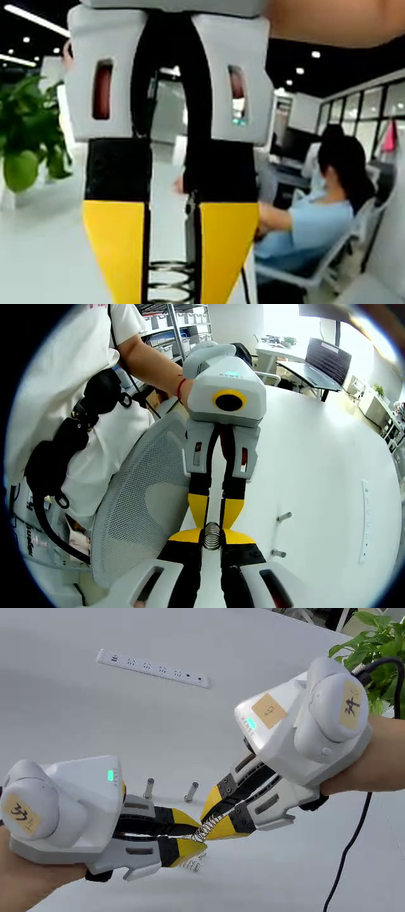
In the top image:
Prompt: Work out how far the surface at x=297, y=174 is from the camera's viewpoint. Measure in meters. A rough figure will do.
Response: Approximately 2.98 m

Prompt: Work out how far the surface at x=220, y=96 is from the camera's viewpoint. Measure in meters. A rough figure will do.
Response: Approximately 0.12 m

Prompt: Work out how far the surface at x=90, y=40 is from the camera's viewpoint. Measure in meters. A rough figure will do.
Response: Approximately 0.12 m

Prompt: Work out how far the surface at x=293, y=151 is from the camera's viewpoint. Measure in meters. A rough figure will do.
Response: Approximately 3.94 m

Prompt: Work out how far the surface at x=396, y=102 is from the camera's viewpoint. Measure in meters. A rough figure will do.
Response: Approximately 4.02 m

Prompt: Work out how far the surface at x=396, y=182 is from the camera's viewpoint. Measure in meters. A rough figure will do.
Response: Approximately 2.72 m

